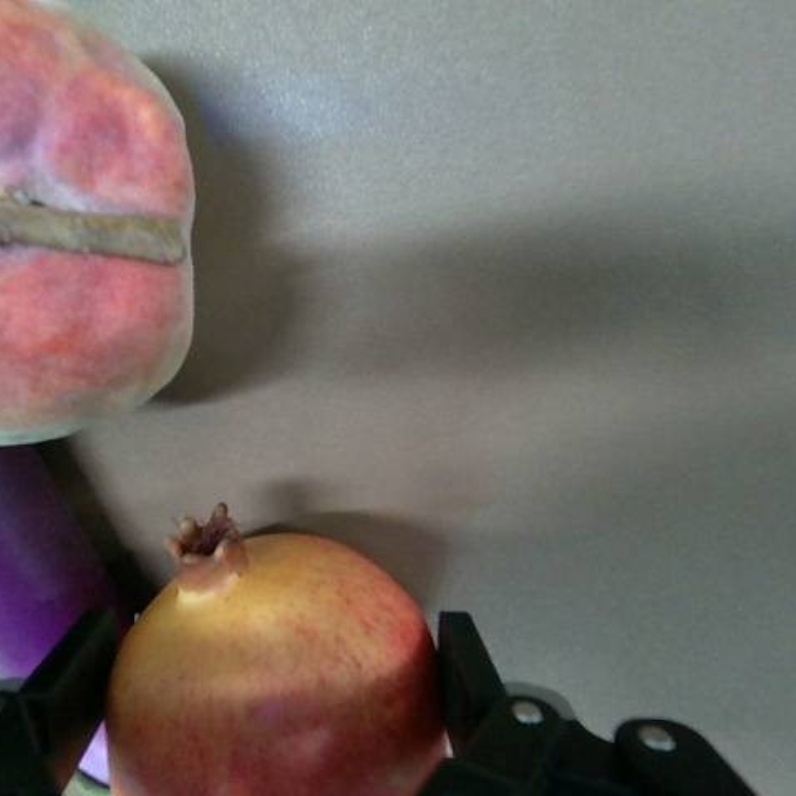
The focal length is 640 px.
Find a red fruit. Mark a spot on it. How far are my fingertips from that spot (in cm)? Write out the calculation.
Where the fingertips would meet: pixel (282, 634), depth ≈ 16.4 cm
Red fruit: pixel (274, 675), depth ≈ 12.0 cm
Forward = object depth − fingertip depth = 12.0 − 16.4 = -4.4 cm
Right of the fingertips ≈ 0.1 cm
Down from the fingertips ≈ -0.8 cm
Distance = √(forward² + right² + down²) = √((-4.4)² + 0.1² + (-0.8)²) = 4.5 cm
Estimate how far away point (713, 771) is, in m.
0.09
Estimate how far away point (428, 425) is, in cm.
15.6
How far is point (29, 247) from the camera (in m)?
0.10
